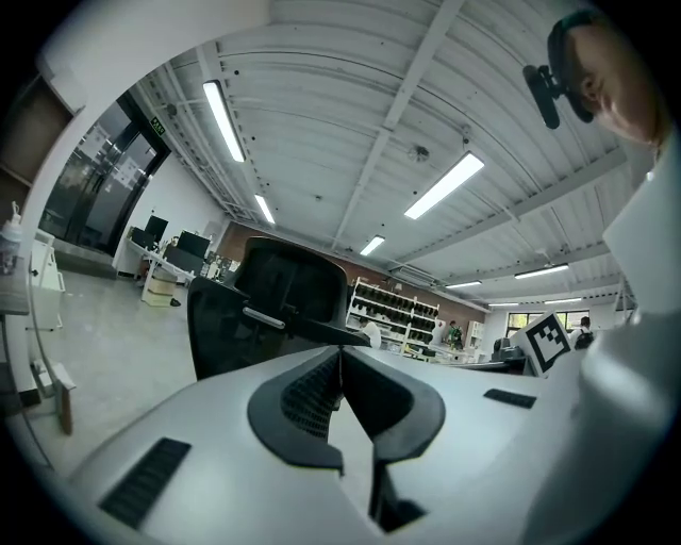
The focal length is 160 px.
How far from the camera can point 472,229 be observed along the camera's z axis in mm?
2256

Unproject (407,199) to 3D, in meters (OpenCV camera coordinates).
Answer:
(1.074, -1.093, 2.318)

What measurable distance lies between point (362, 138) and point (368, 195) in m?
1.014

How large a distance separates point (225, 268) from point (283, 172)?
186.1 cm

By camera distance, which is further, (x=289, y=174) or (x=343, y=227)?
(x=343, y=227)

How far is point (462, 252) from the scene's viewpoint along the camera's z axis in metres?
3.059

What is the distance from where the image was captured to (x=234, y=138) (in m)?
1.405

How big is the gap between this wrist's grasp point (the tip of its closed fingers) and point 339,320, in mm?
280

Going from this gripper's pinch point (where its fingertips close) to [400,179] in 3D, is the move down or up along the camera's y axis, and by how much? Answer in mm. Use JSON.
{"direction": "up", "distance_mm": 1291}

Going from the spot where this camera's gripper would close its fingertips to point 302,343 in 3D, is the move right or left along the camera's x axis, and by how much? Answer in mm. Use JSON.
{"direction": "left", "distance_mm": 84}

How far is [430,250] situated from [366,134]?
9.155 feet

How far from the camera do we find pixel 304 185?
2709mm

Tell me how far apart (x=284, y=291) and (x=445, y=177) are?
178.7 centimetres

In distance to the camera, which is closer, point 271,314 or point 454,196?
point 271,314

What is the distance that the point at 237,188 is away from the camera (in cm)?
318.9

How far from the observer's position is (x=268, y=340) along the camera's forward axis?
0.306 metres

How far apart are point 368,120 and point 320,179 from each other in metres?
1.295

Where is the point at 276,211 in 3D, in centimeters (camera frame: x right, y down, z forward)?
(-166.8, -152.2, 397.1)

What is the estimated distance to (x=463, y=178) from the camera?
3.926 feet

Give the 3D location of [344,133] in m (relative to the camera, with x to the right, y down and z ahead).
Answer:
(0.060, -1.577, 1.549)

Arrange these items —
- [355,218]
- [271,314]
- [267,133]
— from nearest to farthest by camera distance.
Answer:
[271,314] → [267,133] → [355,218]

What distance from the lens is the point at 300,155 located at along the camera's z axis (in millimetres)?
2041

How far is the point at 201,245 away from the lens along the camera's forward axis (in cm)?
185.0

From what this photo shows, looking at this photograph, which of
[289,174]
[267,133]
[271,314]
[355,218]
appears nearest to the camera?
[271,314]

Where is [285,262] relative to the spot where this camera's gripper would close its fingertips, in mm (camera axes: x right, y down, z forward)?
(-121, -67, 221)

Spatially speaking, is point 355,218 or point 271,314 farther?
point 355,218

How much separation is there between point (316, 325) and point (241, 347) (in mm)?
185
